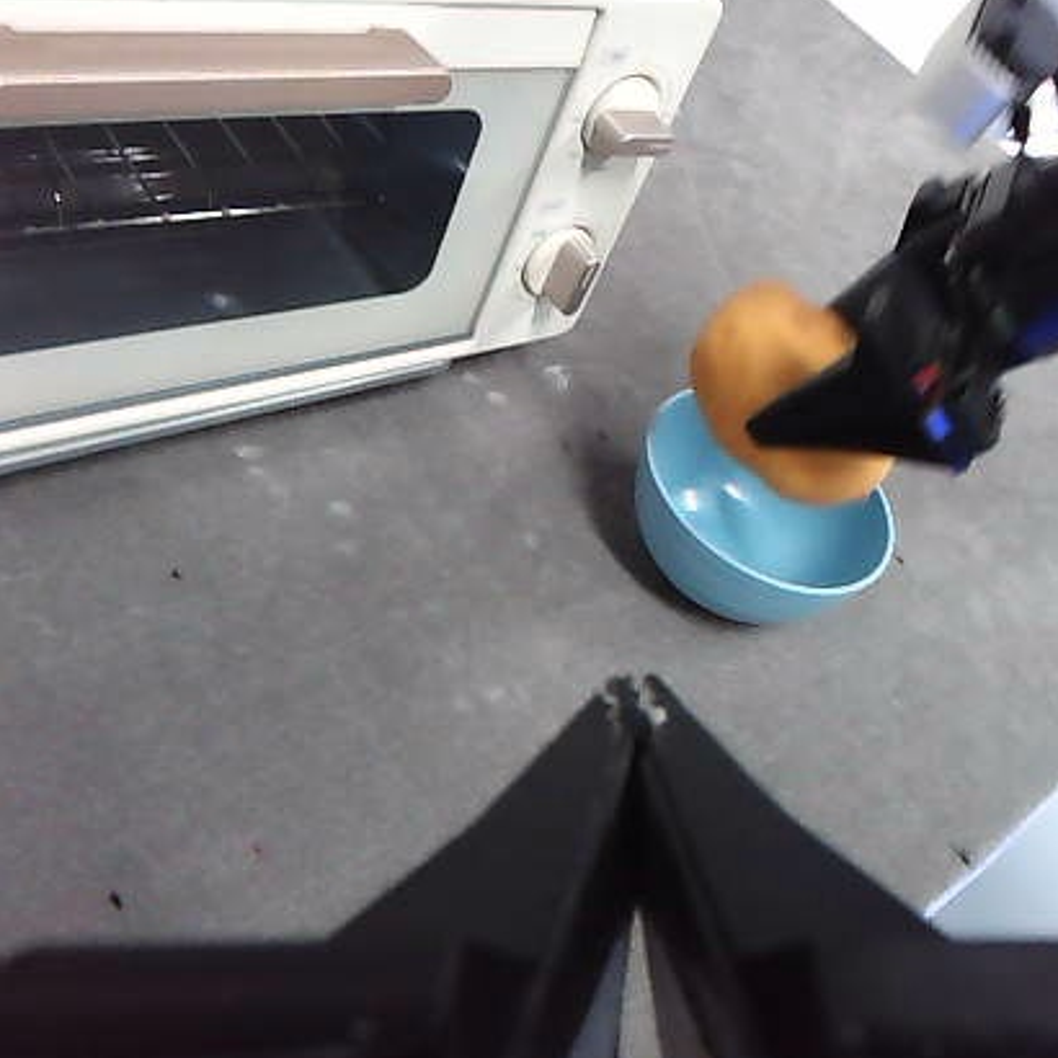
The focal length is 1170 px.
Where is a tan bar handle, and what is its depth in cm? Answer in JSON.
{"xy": [27, 76], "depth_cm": 28.1}
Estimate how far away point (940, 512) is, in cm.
64.2
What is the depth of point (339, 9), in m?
0.352
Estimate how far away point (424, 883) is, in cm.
8.6
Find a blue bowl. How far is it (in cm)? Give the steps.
Pixel: (736, 579)
Endpoints: (639, 468), (862, 587)
Span in the image = sqrt((862 - 639)**2 + (587 - 468)**2) = 253 px
Actual span ~ 10.8 cm
Depth = focal length * actual span / span in the image = 1170 * 10.8 / 253 = 49.9 cm
